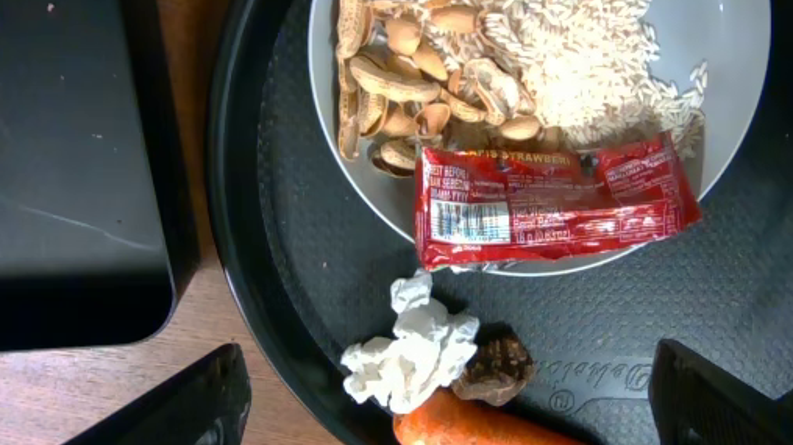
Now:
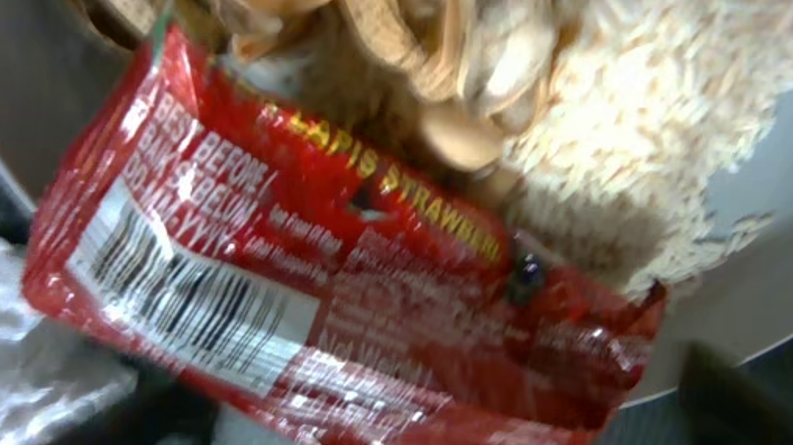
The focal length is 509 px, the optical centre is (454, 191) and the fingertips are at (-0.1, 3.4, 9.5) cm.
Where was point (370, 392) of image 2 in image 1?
[545, 224]
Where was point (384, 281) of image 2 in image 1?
[527, 190]
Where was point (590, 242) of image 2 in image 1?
[617, 133]
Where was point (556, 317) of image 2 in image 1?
[610, 168]
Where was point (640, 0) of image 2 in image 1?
[533, 46]
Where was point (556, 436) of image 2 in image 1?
[641, 208]
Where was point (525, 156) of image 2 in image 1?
[550, 119]
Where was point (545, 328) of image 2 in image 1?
[609, 174]
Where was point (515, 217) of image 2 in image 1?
[571, 144]
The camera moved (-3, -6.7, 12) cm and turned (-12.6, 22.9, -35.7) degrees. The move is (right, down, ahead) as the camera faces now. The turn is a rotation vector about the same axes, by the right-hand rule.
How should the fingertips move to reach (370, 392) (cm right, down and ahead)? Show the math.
Match in image 1: (545, 224)
Lens distortion: small
Corrected for the turn = (545, 224) rotated by (12.6, -22.9, 35.7) degrees = (349, 102)
Parallax in y = 102 - 392 = -290 px
Pixels from centre = 102 - 191 = -89 px
Depth = (focal length * move down - pixels from centre * move ahead) / parallax = (509 * (-6.7) - (-89) * 12) / (-290) = (-3410.3 - (-1068)) / (-290) = -2342.3 / (-290) = 8.1 cm
Right of the camera = (x - centre x) * depth / focal length = (370 - 454) * 8.1 / 509 = -1.3 cm
Down from the camera = (y - centre y) * depth / focal length = (392 - 191) * 8.1 / 509 = 3.2 cm
Offset = (right, down, depth) - fingertips = (-1.3, 3.2, 8.1) - (-0.1, 3.4, 9.5) = (-1.2, -0.2, -1.4) cm
Is that point where the fingertips would close? yes
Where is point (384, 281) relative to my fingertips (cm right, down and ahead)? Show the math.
Match in image 1: (527, 190)
Lens distortion: small
Corrected for the turn = (527, 190) rotated by (12.6, -22.9, 35.7) degrees = (354, 62)
Parallax in y = 62 - 281 = -219 px
Pixels from centre = 62 - 191 = -129 px
Depth = (focal length * move down - pixels from centre * move ahead) / parallax = (509 * (-6.7) - (-129) * 12) / (-219) = (-3410.3 - (-1548)) / (-219) = -1862.3 / (-219) = 8.5 cm
Right of the camera = (x - centre x) * depth / focal length = (384 - 454) * 8.5 / 509 = -1.2 cm
Down from the camera = (y - centre y) * depth / focal length = (281 - 191) * 8.5 / 509 = 1.5 cm
Offset = (right, down, depth) - fingertips = (-1.2, 1.5, 8.5) - (-0.1, 3.4, 9.5) = (-1.1, -1.9, -1.0) cm
Is that point where the fingertips would close? no
